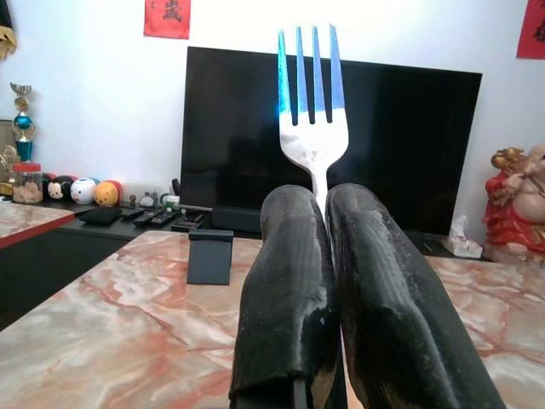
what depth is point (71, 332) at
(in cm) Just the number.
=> 37.9
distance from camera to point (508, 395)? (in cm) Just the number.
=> 33.8
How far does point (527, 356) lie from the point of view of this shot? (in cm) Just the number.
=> 40.6
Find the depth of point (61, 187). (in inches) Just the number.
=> 57.6
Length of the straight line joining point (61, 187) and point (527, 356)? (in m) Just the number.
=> 1.620
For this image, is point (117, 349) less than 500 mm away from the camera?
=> Yes
